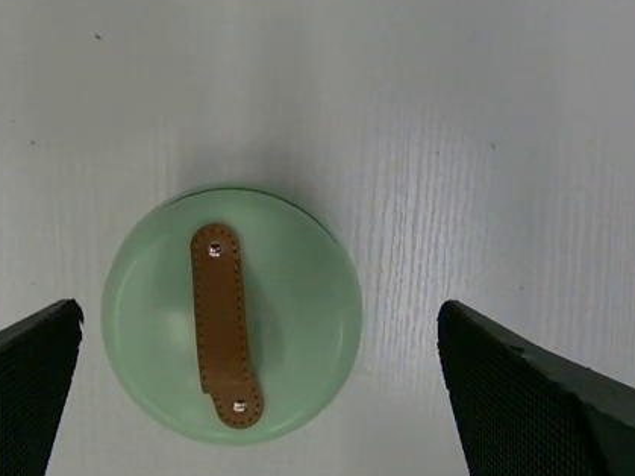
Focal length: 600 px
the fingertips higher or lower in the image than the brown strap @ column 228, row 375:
higher
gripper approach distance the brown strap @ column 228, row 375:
17 millimetres
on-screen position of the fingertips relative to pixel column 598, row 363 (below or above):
above
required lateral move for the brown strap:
left
